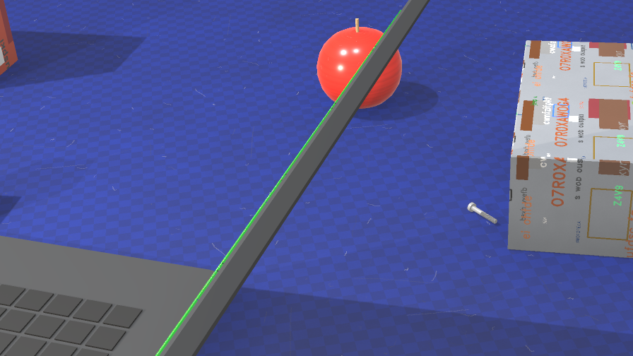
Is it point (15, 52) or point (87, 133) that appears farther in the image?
point (15, 52)

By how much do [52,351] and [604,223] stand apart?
315 millimetres

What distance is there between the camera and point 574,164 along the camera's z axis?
588 mm

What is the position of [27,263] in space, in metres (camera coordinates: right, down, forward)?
(-0.173, 0.051, 0.630)

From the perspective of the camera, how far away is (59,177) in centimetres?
73.7

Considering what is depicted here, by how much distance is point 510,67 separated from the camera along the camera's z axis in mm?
837

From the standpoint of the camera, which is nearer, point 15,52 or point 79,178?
point 79,178

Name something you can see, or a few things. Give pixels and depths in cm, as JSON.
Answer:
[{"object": "bolt", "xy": [481, 212], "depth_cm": 65.7}]

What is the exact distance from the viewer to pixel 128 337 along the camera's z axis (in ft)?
1.85

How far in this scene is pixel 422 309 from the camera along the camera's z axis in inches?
23.08

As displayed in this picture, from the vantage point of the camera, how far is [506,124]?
75.8cm

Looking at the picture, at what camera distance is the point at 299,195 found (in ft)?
1.13

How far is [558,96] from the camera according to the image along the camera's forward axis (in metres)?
0.65

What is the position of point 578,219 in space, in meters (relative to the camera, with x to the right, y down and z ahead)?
(0.151, 0.024, 0.606)

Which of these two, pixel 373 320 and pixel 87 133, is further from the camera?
pixel 87 133

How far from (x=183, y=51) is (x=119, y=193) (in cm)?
22.8

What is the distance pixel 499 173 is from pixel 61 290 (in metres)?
0.29

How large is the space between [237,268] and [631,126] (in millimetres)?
373
